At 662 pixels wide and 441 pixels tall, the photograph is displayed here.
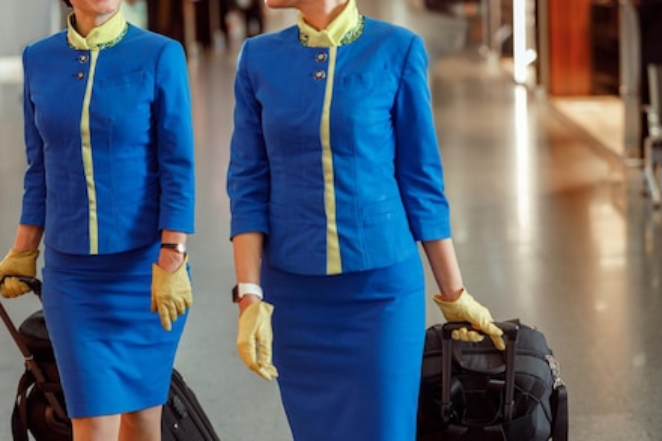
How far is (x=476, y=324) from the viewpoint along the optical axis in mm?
3012

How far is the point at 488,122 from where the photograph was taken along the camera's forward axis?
14.5 meters

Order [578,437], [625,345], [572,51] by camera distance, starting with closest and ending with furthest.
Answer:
[578,437] → [625,345] → [572,51]

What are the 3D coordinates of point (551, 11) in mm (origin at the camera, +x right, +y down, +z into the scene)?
(2477, -2351, 16404)

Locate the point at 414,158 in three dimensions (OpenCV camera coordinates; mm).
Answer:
(164, -122, 2890)

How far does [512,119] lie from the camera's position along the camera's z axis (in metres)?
14.8

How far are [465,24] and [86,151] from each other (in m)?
30.9

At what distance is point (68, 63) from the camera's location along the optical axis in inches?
131

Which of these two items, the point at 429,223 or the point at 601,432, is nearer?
the point at 429,223

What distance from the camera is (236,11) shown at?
36445 millimetres

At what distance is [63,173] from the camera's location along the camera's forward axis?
3318 millimetres

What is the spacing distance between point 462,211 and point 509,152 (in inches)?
116

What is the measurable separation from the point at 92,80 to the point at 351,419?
98cm

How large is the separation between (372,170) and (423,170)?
11 cm

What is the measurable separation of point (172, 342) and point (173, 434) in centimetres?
33

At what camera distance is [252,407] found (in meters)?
5.24

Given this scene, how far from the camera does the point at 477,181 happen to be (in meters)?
10.6

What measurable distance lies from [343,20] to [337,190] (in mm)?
337

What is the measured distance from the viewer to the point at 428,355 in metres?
3.23

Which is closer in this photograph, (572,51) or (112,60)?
(112,60)

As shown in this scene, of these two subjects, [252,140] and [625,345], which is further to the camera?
[625,345]

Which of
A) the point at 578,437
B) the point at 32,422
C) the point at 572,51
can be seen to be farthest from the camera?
the point at 572,51

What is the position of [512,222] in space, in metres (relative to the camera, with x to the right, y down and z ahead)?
(1.11, 0.01, 8.95)
